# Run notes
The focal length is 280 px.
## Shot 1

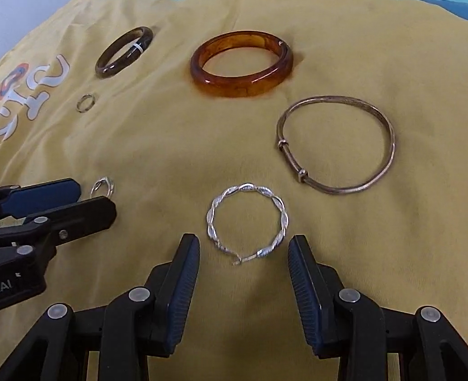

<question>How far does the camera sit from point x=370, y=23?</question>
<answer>18.3 centimetres</answer>
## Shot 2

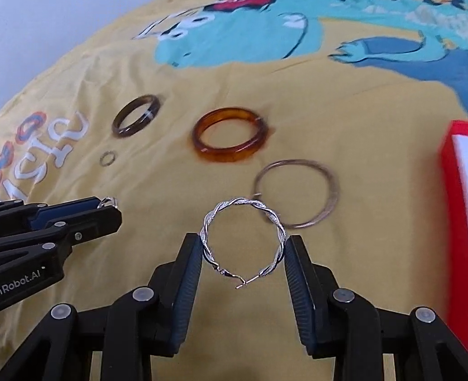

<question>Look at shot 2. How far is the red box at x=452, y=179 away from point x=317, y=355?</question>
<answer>17.7 centimetres</answer>
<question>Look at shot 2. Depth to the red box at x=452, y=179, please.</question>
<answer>16.2 centimetres</answer>
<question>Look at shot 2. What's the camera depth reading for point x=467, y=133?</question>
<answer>16.9 centimetres</answer>
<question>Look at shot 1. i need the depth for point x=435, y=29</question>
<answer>16.1 centimetres</answer>
